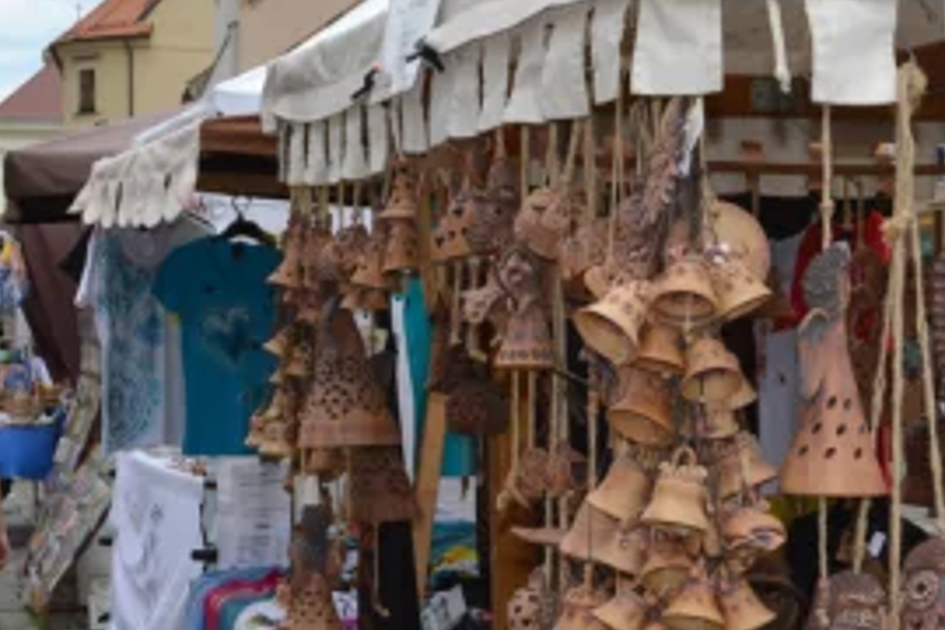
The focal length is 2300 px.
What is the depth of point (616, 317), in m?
3.098
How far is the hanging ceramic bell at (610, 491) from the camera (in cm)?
323.2
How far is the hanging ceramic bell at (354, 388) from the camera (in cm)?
503.5
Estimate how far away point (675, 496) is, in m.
3.160
